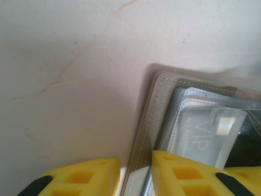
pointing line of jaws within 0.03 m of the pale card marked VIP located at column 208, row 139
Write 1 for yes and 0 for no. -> 0
